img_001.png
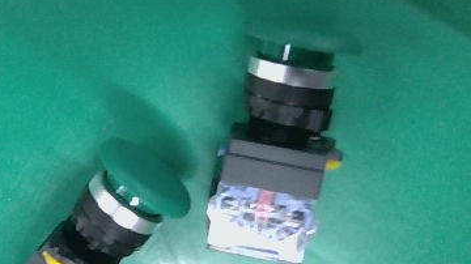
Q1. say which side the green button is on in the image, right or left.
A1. Left.

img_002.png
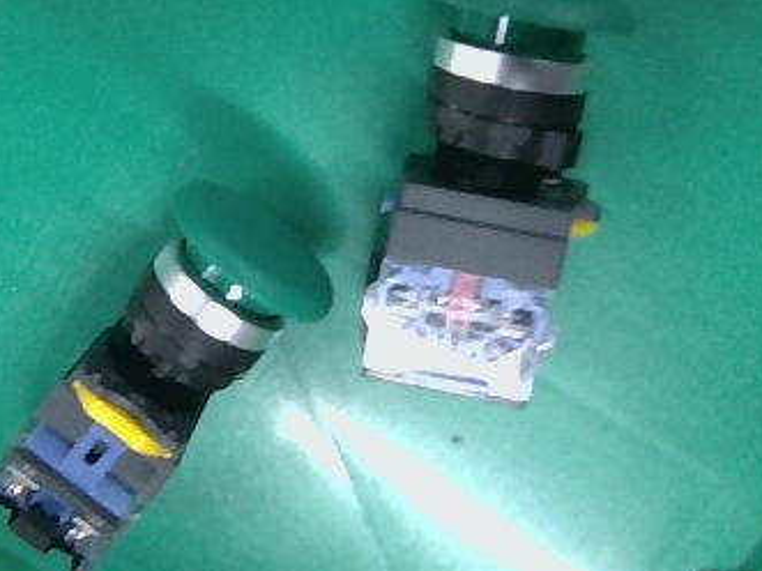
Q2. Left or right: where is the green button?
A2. Left.

